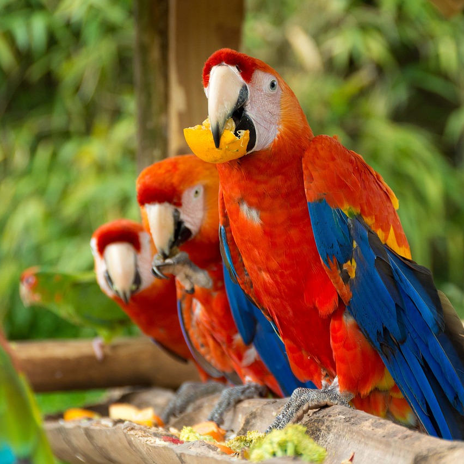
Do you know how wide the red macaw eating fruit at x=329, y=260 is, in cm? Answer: 16.1 cm
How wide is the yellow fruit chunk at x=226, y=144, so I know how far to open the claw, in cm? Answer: 5.8 cm
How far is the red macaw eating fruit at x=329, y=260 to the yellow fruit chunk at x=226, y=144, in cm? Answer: 15.5 cm
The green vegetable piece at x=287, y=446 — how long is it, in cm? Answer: 6.9 cm
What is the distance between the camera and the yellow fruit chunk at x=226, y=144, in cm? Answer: 89.0 cm
